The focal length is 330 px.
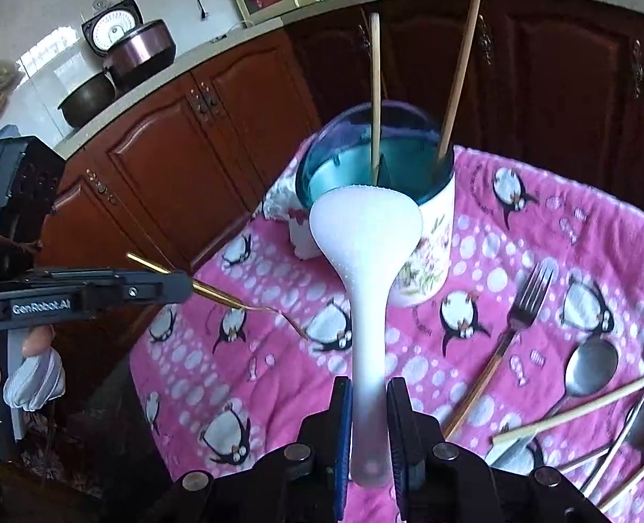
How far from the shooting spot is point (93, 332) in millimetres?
989

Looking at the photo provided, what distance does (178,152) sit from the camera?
102.0 centimetres

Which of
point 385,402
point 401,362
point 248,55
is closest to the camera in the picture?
point 385,402

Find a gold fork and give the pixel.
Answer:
(230, 299)

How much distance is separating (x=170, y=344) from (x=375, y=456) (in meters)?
0.321

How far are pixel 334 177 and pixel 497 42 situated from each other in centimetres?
73.7

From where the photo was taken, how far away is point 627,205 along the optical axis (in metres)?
0.200

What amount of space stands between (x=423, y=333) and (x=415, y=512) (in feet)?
0.682

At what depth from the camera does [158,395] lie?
30.7cm

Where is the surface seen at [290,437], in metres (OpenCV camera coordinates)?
(-0.028, 0.136, 0.232)

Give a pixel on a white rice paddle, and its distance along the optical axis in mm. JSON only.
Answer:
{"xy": [365, 240], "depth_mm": 146}

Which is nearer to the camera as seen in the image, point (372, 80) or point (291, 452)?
point (291, 452)

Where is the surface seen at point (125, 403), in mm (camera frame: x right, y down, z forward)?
(-753, 489, 991)

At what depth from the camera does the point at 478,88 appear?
0.772m

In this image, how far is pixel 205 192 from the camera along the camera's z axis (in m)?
1.147

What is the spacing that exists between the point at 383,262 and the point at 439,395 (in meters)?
0.135

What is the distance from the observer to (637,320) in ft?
0.575

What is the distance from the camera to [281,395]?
0.856 feet

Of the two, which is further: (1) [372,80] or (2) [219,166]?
(2) [219,166]
